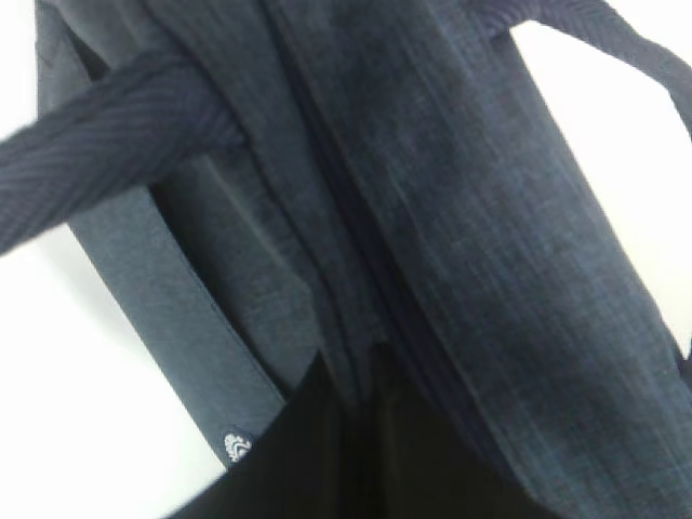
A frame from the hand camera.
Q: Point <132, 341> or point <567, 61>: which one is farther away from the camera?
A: Point <567, 61> is further away.
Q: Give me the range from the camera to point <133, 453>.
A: Point <133, 453> sits about 25.7 centimeters away.
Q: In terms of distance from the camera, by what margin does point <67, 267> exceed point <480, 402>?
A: Around 13.1 centimeters, I think.
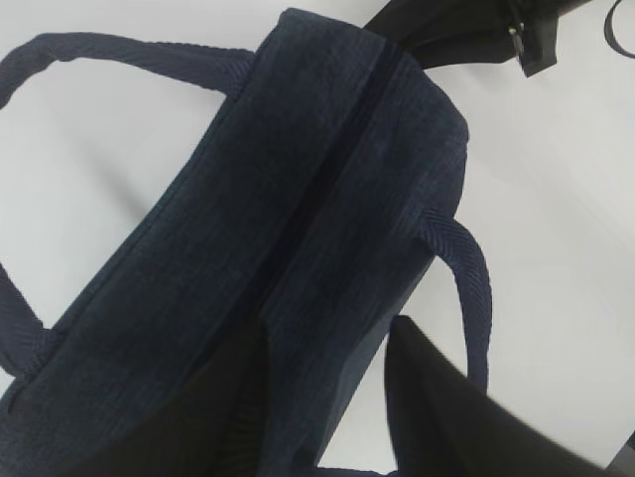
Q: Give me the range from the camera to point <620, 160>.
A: Point <620, 160> sits about 38.1 centimeters away.
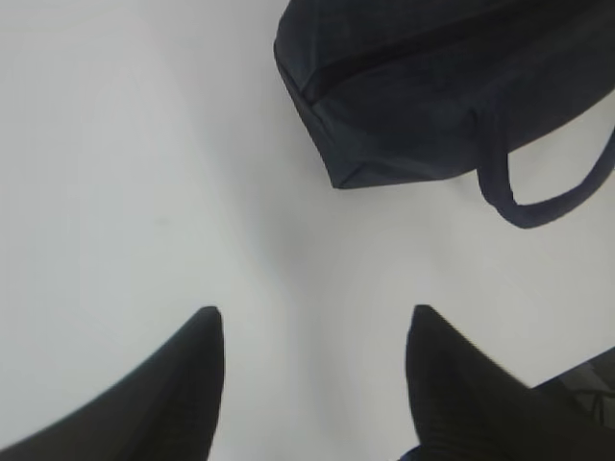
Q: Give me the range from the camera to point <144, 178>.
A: Point <144, 178> sits about 37.3 centimeters away.
